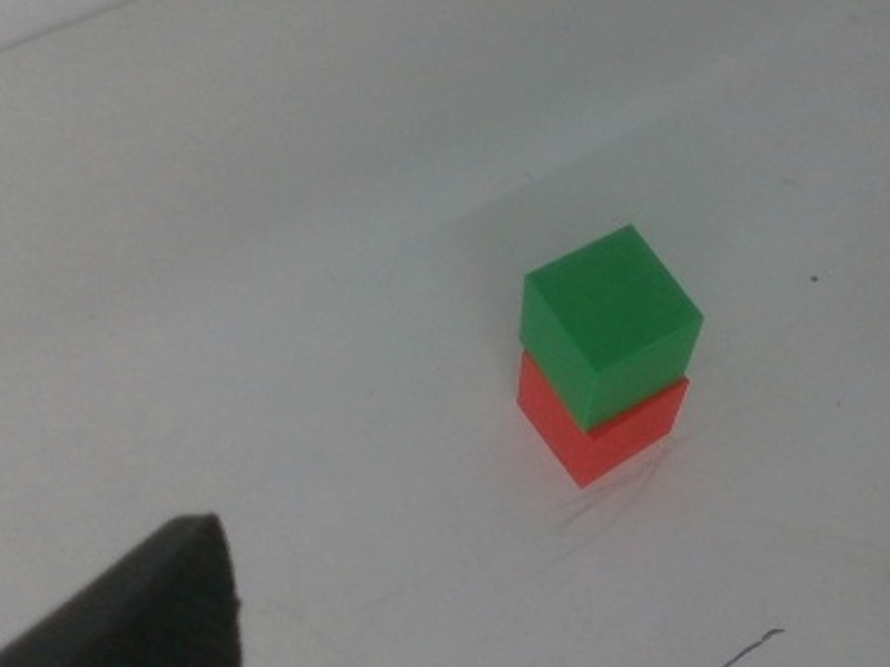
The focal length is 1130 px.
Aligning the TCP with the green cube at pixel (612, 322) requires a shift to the right.
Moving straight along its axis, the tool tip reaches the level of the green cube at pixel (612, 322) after 28.4 centimetres.
